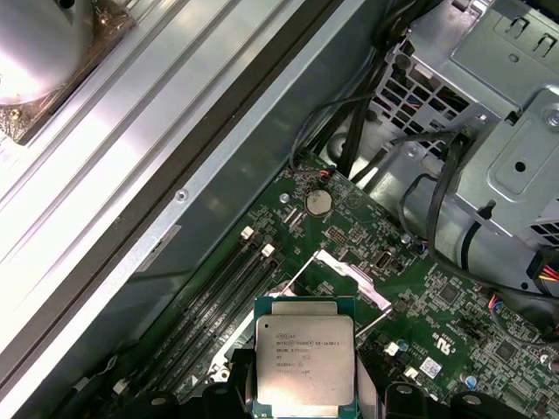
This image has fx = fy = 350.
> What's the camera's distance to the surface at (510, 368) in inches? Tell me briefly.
Around 10.1 in.
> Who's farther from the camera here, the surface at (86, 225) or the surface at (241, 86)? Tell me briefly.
The surface at (86, 225) sits farther back.
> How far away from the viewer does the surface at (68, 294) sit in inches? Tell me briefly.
It's 5.0 in away.
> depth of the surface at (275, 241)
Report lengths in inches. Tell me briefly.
I'd say 10.8 in.
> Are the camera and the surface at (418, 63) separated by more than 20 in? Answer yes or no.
No
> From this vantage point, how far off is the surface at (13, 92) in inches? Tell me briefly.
Estimated at 11.8 in.
